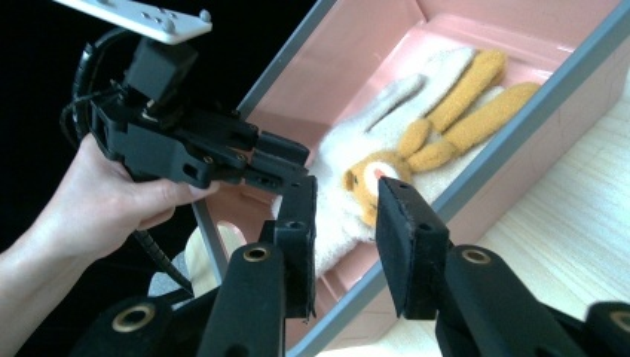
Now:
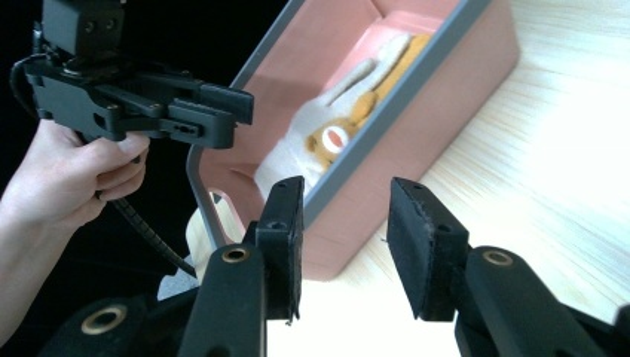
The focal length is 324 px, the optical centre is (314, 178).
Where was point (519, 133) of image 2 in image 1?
[628, 188]
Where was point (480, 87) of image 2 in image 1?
[577, 126]
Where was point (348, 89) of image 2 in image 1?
[391, 112]
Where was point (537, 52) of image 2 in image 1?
out of view
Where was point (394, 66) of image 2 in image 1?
[453, 87]
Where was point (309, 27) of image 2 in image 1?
[341, 31]
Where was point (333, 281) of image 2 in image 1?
[370, 347]
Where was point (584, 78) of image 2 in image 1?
out of view
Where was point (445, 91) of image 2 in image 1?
[543, 136]
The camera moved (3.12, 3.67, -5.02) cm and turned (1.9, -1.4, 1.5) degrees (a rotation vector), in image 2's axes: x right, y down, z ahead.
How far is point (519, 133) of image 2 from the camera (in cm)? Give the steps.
Same point in image 1: (628, 188)
Lens distortion: small
Without the rotation = (628, 188) rotated by (-1.9, 1.4, -1.5) degrees = (644, 191)
Disparity in x = 644 − 519 = 125 px
Pixels from centre = 644 − 314 = 330 px
Depth = (focal length × move right − pixels from centre × move ahead) / disparity = (324 × 3.12 − 330 × (-5.02)) / 125 = (1010.88 − (-1656.6)) / 125 = 2667.48 / 125 = 21.3 cm
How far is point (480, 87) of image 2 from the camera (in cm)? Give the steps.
Same point in image 1: (577, 126)
Lens distortion: small
Without the rotation = (577, 126) rotated by (-1.9, 1.4, -1.5) degrees = (588, 129)
Disparity in x = 588 − 480 = 108 px
Pixels from centre = 588 − 314 = 274 px
Depth = (focal length × move right − pixels from centre × move ahead) / disparity = (324 × 3.12 − 274 × (-5.02)) / 108 = (1010.88 − (-1375.48)) / 108 = 2386.36 / 108 = 22.1 cm
